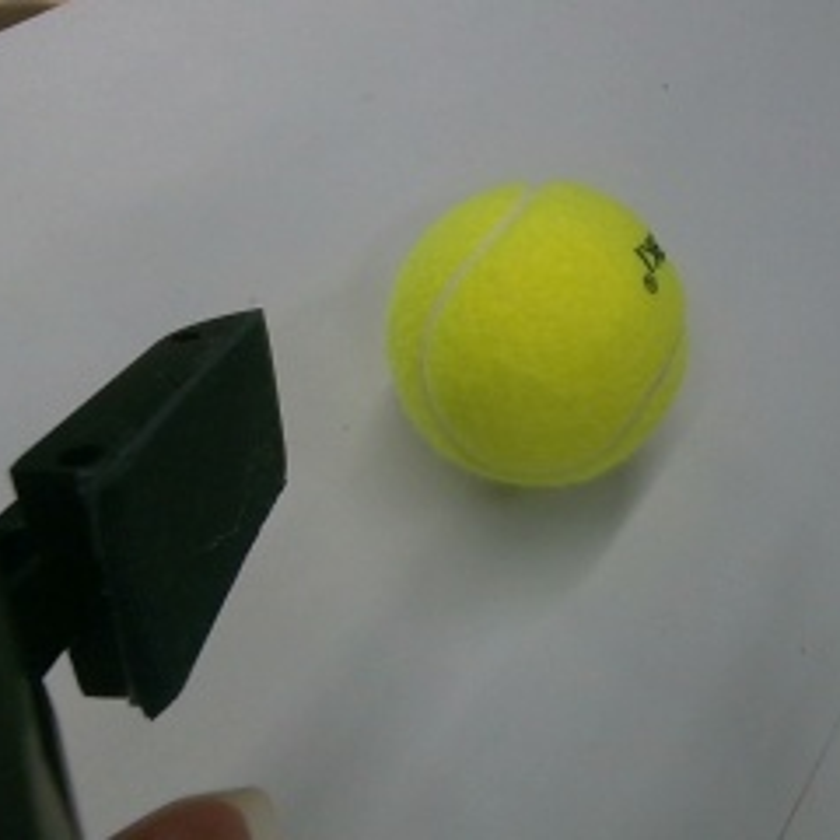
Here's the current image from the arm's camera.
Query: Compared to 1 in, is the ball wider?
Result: yes
